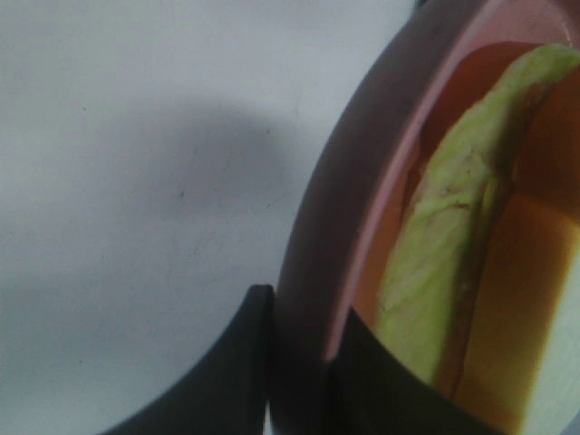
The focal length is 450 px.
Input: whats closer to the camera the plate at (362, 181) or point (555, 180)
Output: the plate at (362, 181)
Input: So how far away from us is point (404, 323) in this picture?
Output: 12.3 cm
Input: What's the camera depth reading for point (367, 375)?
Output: 7.6 cm
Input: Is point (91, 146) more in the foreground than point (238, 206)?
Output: yep
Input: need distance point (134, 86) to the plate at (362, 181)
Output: 20.8 cm
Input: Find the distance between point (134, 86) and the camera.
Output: 25.2 cm
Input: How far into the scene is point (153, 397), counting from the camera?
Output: 31.2 cm
